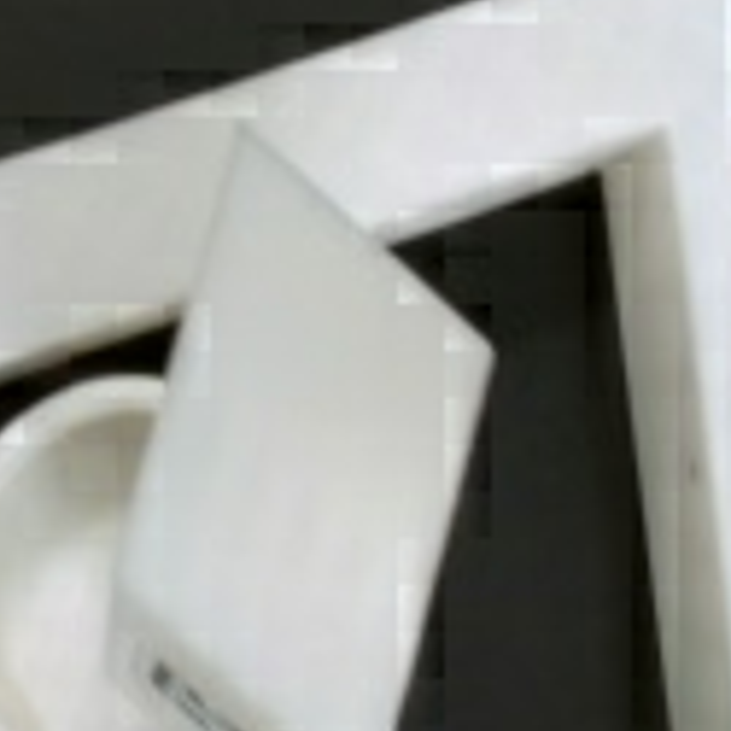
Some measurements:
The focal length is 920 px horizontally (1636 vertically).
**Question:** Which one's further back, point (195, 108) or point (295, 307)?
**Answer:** point (195, 108)

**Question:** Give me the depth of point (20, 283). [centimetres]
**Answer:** 16.4 cm

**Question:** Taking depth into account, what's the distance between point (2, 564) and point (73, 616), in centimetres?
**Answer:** 1.5 cm

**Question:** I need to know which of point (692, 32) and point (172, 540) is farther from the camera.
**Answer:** point (692, 32)

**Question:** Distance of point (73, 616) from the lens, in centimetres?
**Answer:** 18.5 cm

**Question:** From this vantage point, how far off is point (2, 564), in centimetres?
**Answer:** 17.9 cm

